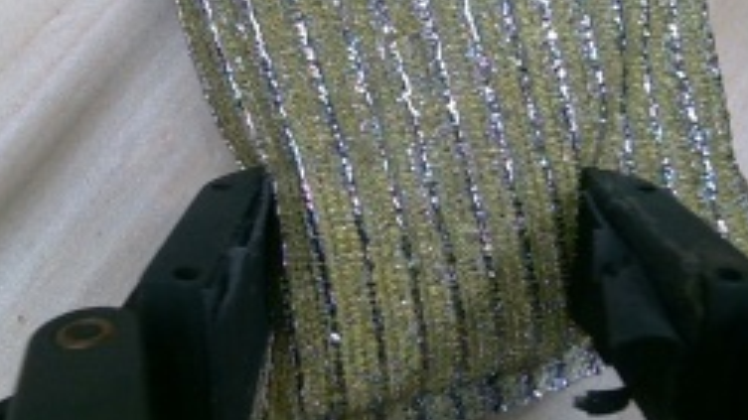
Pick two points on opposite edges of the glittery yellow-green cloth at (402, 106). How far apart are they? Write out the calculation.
Physical size ~ 7.5 cm
Edges: (230, 141), (712, 44)
Size in pixels = sqrt((712 - 230)**2 + (141 - 44)**2) = 492 px
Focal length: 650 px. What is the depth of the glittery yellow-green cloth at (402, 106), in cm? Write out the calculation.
Distance = focal length * physical size / size in pixels = 650 * 7.5 / 492 = 9.9 cm
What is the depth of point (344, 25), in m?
0.091
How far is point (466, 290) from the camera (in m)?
0.089
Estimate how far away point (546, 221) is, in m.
0.091
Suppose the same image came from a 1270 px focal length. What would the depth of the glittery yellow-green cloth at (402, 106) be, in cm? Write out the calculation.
Distance = focal length * physical size / size in pixels = 1270 * 7.5 / 492 = 19.4 cm
